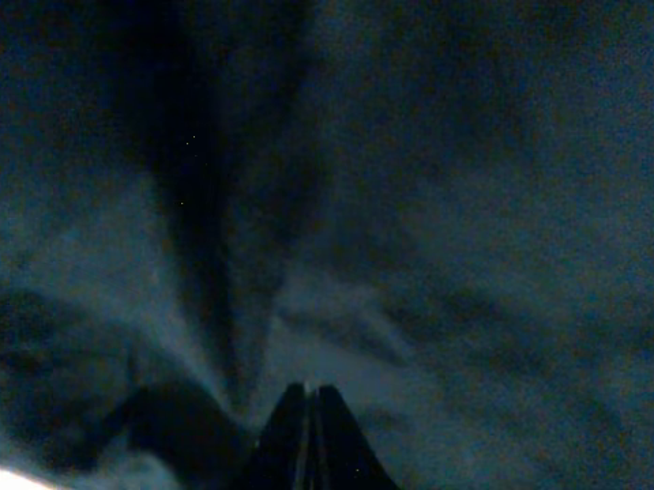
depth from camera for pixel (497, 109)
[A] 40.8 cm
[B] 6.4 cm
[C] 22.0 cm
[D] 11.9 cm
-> D
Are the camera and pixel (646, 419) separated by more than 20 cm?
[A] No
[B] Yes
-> A
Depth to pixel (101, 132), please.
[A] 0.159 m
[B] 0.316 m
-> A
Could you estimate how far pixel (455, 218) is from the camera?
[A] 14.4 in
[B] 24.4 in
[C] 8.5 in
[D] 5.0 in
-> D
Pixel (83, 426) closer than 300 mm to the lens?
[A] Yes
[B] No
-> A
